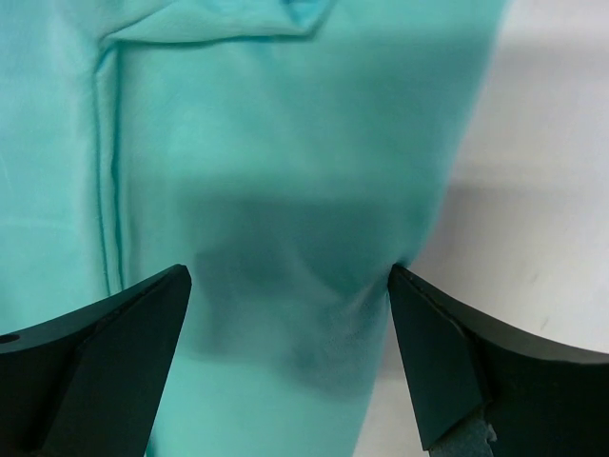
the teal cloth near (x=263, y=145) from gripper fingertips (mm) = 52
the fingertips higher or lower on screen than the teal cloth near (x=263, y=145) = lower
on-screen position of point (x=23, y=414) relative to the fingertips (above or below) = below
